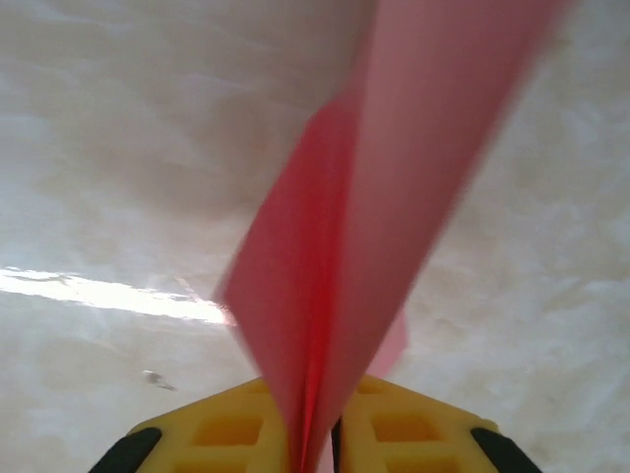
Is it more than 100 millimeters from the camera to the paper located at column 394, row 198? Answer: Yep.
Work out how far the surface at column 535, row 312 is from the camera's viewpoint. Use a full sentence. Answer: In this image, the depth of the surface at column 535, row 312 is roughly 183 millimeters.
The surface at column 197, row 410 is how far from the camera? Use a full sentence. Answer: Measured from the camera, the surface at column 197, row 410 is 70 millimeters away.
How far away from the viewer does the surface at column 211, row 361 sit? Use a full sentence. Answer: Measured from the camera, the surface at column 211, row 361 is 150 millimeters away.
How far away from the viewer does the surface at column 601, row 213 sit? Use a full sentence. Answer: The estimated depth of the surface at column 601, row 213 from the camera is 172 millimeters.
